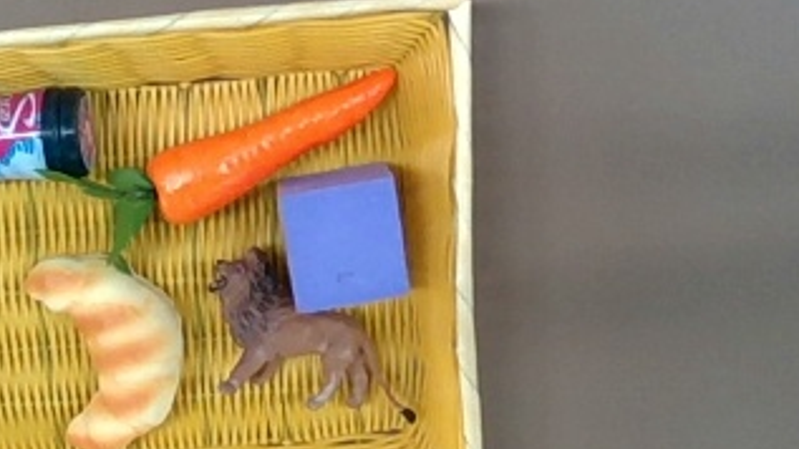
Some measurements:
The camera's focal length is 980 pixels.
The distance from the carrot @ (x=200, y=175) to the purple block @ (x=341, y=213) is 0.077 m.
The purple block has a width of 0.060 m.
